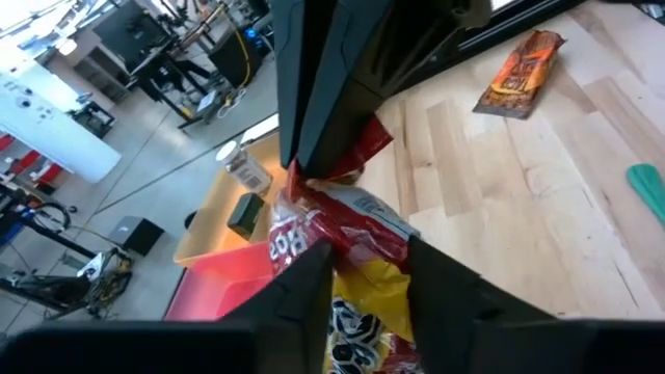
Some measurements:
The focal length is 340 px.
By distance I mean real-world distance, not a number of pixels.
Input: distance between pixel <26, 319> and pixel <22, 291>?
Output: about 0.51 meters
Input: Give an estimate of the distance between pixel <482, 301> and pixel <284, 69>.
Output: about 0.09 meters
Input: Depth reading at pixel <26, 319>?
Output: about 2.91 meters
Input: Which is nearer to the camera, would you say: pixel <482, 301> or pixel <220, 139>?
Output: pixel <482, 301>
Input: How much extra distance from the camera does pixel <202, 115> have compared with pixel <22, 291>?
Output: about 2.03 meters
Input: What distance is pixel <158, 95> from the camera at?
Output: about 4.39 meters
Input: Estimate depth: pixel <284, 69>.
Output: about 0.11 meters
